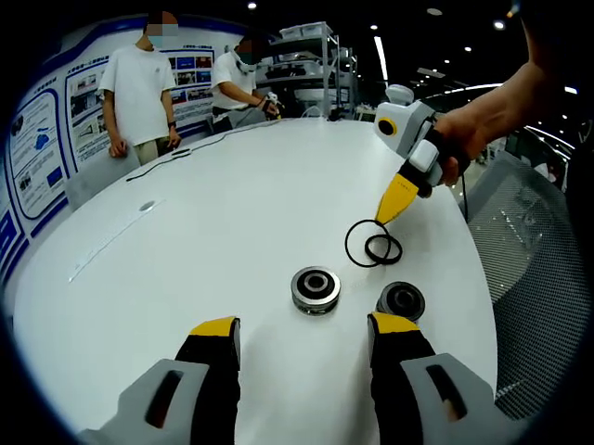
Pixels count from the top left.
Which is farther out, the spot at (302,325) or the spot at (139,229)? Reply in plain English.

Between the spot at (302,325) and the spot at (139,229), the object deeper in the scene is the spot at (139,229).

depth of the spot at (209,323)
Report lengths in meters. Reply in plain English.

Looking through the camera, the spot at (209,323) is about 0.092 m away.

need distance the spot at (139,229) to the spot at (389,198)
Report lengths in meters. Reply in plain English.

The distance separating the spot at (139,229) and the spot at (389,198) is roughly 0.377 m.

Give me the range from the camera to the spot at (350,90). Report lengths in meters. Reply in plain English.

Relative to the camera, the spot at (350,90) sits at a depth of 2.677 m.

